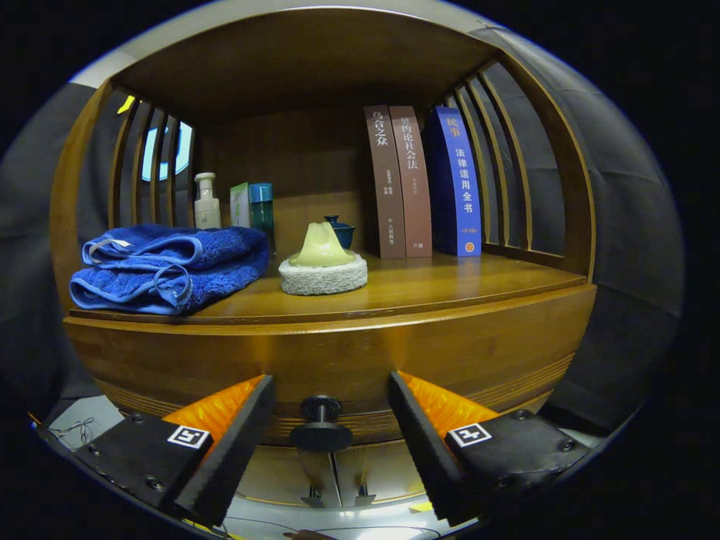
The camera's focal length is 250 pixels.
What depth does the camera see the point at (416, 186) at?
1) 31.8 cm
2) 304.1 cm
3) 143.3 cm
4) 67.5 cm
1)
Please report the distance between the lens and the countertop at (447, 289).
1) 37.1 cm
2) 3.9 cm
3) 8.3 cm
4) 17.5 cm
4)
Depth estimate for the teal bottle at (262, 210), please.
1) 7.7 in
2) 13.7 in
2)
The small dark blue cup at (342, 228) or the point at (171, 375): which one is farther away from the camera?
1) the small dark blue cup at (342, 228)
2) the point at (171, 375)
1)
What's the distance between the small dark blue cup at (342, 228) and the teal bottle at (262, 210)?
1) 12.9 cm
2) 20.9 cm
1)
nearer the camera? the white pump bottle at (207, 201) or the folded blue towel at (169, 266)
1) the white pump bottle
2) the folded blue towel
2)
